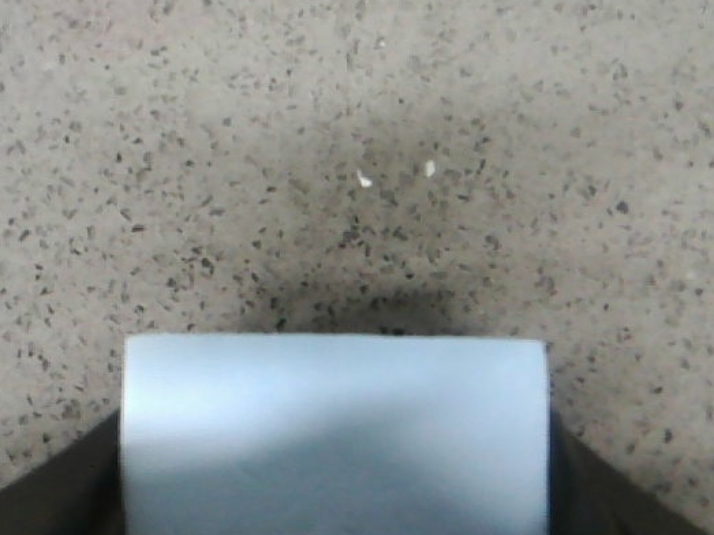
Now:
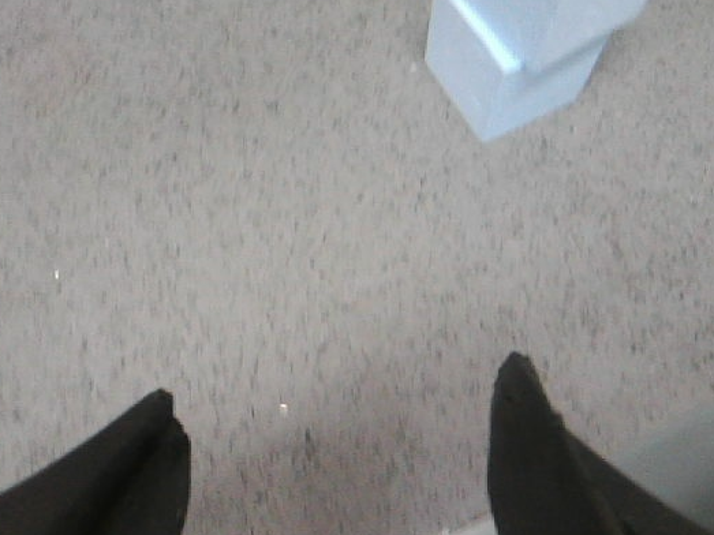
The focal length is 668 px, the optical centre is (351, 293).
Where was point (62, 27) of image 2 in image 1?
[121, 24]
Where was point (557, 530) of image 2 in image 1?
on the gripper
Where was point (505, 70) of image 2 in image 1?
out of view
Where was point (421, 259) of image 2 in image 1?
out of view
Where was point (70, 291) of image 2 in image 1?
out of view
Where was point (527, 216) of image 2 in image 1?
out of view
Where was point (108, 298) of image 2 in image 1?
out of view
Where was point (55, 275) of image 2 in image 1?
out of view
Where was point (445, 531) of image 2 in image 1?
out of view
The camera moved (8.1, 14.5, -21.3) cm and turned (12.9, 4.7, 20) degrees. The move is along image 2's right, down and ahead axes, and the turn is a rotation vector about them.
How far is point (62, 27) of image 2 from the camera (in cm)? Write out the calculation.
In image 1: (121, 24)
Lens distortion: small
Without the rotation = (121, 24) rotated by (-12.9, -4.7, -20) degrees = (19, 278)
Shift in y = 278 - 27 = 251 px
Pixels from centre = 278 - 293 = -15 px
Depth = (focal length * move down - pixels from centre * move ahead) / shift = (668 * 14.5 - (-15) * (-21.3)) / 251 = (9686 - 319.5) / 251 = 9366.5 / 251 = 37.3 cm
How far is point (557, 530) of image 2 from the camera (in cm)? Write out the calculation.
In image 1: it moves with the camera, so can't triangulate
Estimated depth: about 9.2 cm
